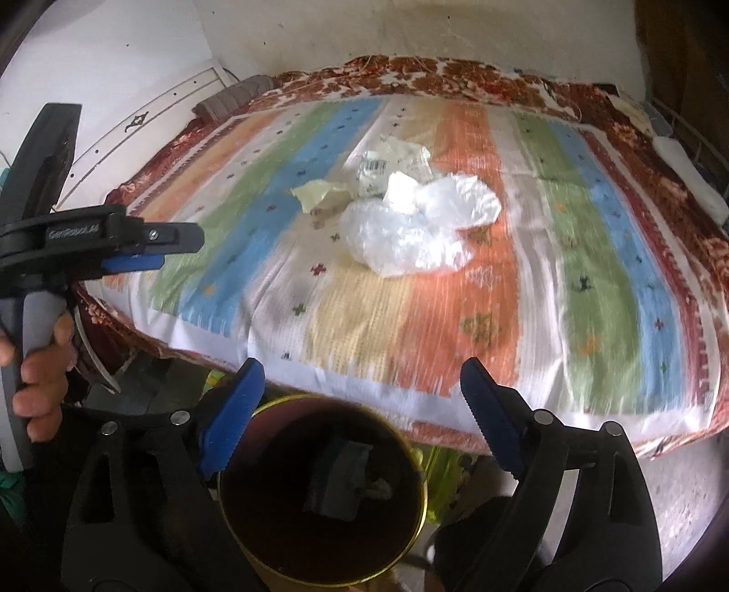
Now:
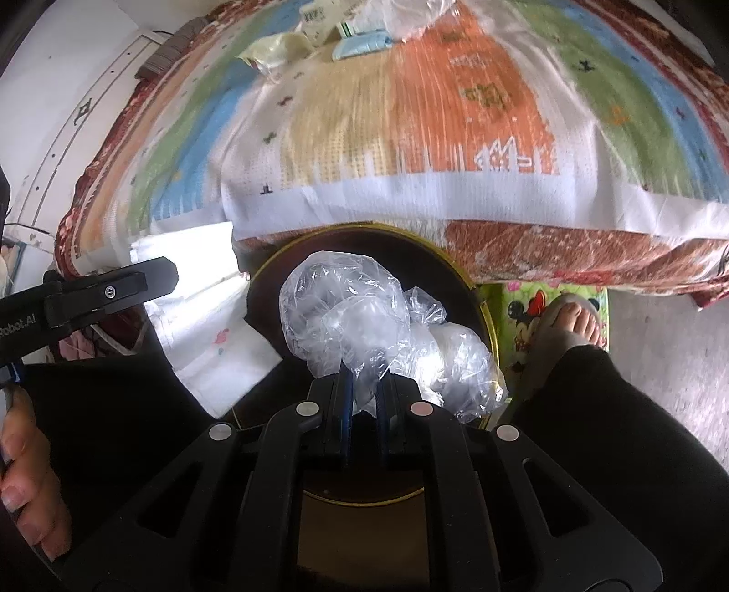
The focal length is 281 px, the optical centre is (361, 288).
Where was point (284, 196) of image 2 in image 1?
[299, 366]
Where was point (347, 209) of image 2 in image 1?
[345, 393]
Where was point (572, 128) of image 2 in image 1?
[538, 367]
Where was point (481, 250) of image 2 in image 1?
[438, 437]
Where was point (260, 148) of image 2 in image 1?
[289, 315]
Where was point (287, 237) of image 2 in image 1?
[293, 389]
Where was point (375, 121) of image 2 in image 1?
[386, 336]
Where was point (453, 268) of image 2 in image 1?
[410, 454]
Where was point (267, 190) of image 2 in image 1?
[287, 356]
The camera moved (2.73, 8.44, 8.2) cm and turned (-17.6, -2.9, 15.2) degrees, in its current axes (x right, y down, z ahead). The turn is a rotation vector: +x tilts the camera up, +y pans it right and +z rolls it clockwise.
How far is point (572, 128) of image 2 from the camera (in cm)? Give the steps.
Match in image 1: (538, 367)
Lens distortion: too large to triangulate
Depth ≈ 14.7 cm
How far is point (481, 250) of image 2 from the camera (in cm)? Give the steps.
Match in image 1: (438, 437)
Lens distortion: too large to triangulate
Depth ≈ 23.1 cm
